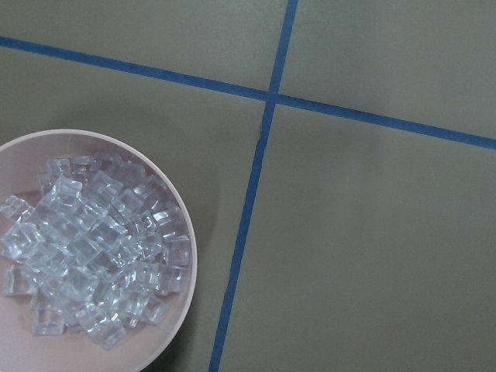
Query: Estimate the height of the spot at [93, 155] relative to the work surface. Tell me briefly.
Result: It's 0.051 metres up.
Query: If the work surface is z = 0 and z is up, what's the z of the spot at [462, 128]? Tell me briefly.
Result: It's 0.000 metres up.
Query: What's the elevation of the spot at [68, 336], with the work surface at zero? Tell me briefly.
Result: Its height is 0.043 metres.
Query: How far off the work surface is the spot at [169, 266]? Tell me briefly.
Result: Its height is 0.051 metres.
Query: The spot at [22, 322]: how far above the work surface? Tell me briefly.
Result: Its height is 0.050 metres.
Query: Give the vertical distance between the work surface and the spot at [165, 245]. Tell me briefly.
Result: Its height is 0.054 metres.
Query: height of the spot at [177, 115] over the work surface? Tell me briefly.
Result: Its height is 0.000 metres.
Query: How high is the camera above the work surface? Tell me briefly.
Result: It's 0.368 metres up.
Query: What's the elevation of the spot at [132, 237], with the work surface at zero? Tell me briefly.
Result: Its height is 0.052 metres.
